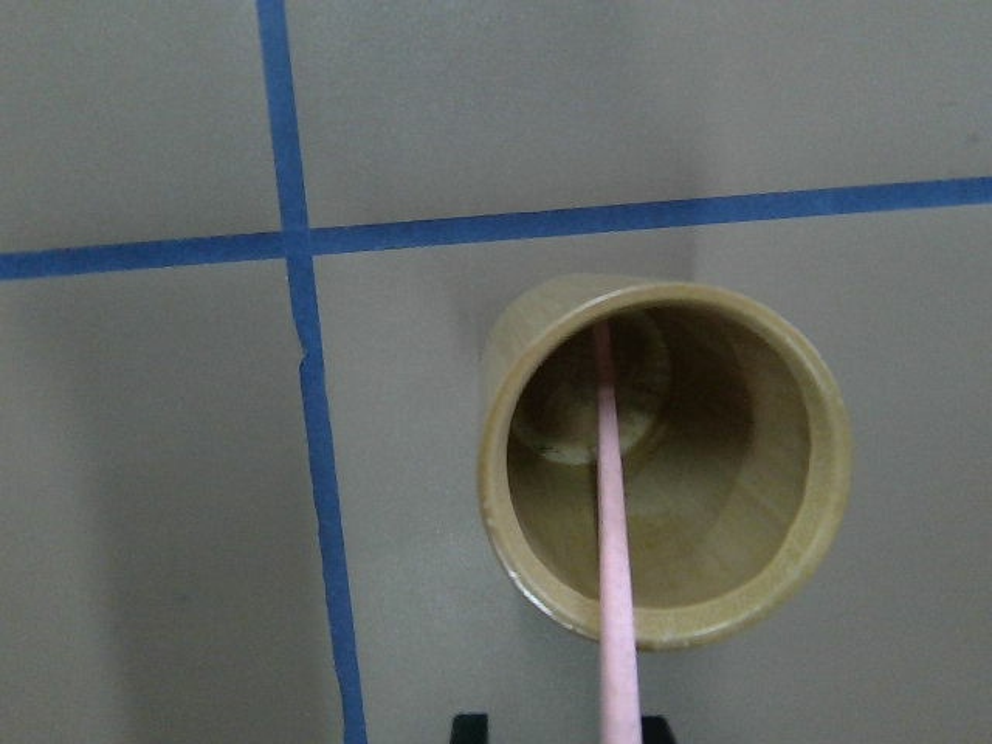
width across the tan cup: 8 centimetres
